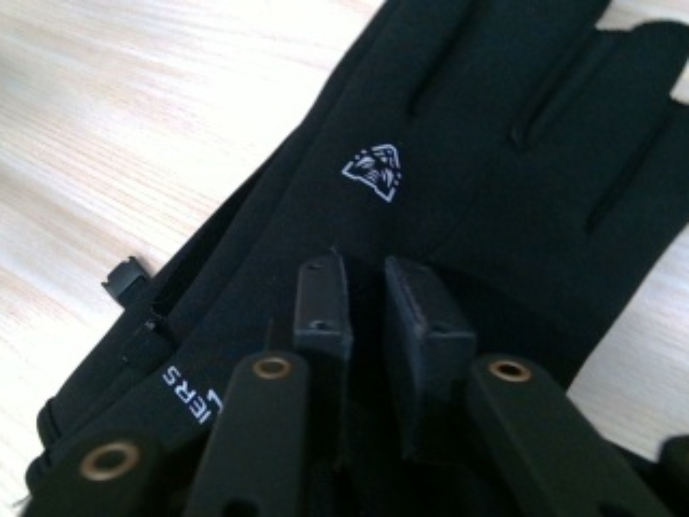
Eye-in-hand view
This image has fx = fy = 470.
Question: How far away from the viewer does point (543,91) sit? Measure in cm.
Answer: 11.3

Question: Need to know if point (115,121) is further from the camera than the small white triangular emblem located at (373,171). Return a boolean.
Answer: True

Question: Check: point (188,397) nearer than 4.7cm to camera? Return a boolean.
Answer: False

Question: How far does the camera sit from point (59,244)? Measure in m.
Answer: 0.160

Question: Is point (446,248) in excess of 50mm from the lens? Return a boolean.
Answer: True

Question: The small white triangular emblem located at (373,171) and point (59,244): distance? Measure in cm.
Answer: 12.0

